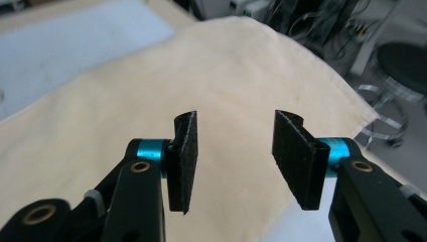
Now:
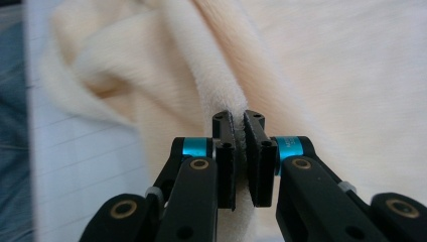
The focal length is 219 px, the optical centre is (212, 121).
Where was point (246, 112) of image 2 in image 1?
moved
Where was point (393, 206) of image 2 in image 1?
on the gripper
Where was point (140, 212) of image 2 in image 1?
on the gripper
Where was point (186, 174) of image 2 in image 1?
on the gripper
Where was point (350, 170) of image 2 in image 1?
out of view
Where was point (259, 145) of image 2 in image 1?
on the gripper
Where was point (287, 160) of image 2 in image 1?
on the gripper
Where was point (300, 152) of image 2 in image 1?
on the gripper
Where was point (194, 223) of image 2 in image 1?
on the gripper
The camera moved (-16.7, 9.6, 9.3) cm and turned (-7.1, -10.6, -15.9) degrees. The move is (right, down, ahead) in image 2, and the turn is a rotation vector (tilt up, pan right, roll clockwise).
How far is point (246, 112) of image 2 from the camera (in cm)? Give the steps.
Match in image 1: it moved, so can't triangulate
Depth ≈ 12.0 cm
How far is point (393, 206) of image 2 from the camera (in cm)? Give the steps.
Match in image 1: it moves with the camera, so can't triangulate
Depth ≈ 5.5 cm
